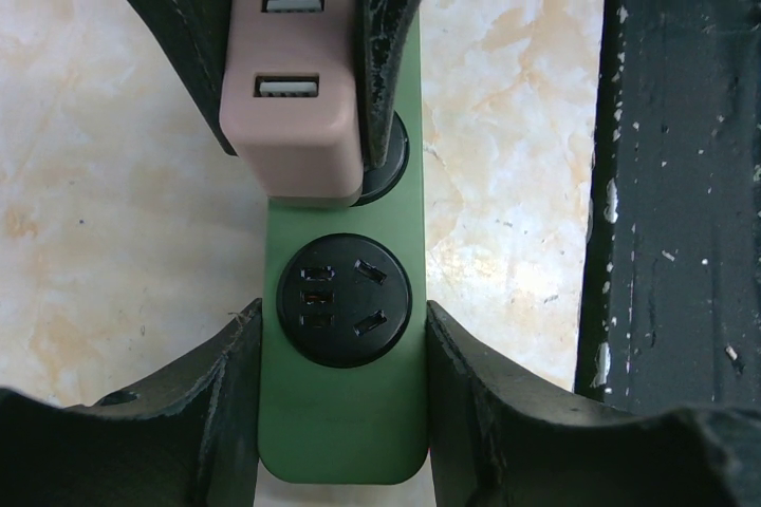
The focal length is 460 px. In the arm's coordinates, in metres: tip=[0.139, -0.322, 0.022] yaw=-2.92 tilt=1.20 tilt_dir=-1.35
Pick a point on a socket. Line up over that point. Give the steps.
Socket: pixel (342, 311)
Spot straight below the gripper: (345, 312)
Gap right in the picture ≈ -0.001 m
Gap up in the picture ≈ -0.005 m
Picture right, in the arm's axes = (cos(yaw), sin(yaw)) = (cos(-2.92), sin(-2.92)) = (-0.976, -0.220)
Picture up, in the arm's axes = (-sin(yaw), cos(yaw)) = (0.220, -0.976)
Move = gap right × picture right + gap up × picture up = -0.001 × (-0.976, -0.220) + (-0.005) × (0.220, -0.976) = (0.000, 0.005) m
Goal = tip + move = (0.139, -0.322) + (0.000, 0.005) = (0.139, -0.317) m
Length of the move = √(0.000² + 0.005²) = 0.005 m
Lined up before the move (within 0.02 m)? 0.005 < 0.02, so yes
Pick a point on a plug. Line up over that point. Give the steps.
Plug: pixel (290, 126)
Spot straight below the gripper: (345, 312)
Gap right in the picture ≈ -0.010 m
Gap up in the picture ≈ 0.021 m
Picture right, in the arm's axes = (cos(yaw), sin(yaw)) = (cos(-2.92), sin(-2.92)) = (-0.976, -0.220)
Picture up, in the arm's axes = (-sin(yaw), cos(yaw)) = (0.220, -0.976)
Move = gap right × picture right + gap up × picture up = -0.010 × (-0.976, -0.220) + 0.021 × (0.220, -0.976) = (0.014, -0.018) m
Goal = tip + move = (0.139, -0.322) + (0.014, -0.018) = (0.153, -0.340) m
Length of the move = √(0.014² + (-0.018)²) = 0.023 m
Lined up before the move (within 0.02 m)? 0.023 ≥ 0.02, so no
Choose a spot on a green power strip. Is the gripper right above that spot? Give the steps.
Green power strip: pixel (342, 432)
Spot straight below the gripper: (345, 312)
Gap right in the picture ≈ -0.001 m
Gap up in the picture ≈ -0.036 m
Picture right, in the arm's axes = (cos(yaw), sin(yaw)) = (cos(-2.92), sin(-2.92)) = (-0.976, -0.220)
Picture up, in the arm's axes = (-sin(yaw), cos(yaw)) = (0.220, -0.976)
Move = gap right × picture right + gap up × picture up = -0.001 × (-0.976, -0.220) + (-0.036) × (0.220, -0.976) = (-0.007, 0.035) m
Goal = tip + move = (0.139, -0.322) + (-0.007, 0.035) = (0.132, -0.287) m
Length of the move = √((-0.007)² + 0.035²) = 0.036 m
Lined up (within 0.02 m)? 0.036 ≥ 0.02, so no
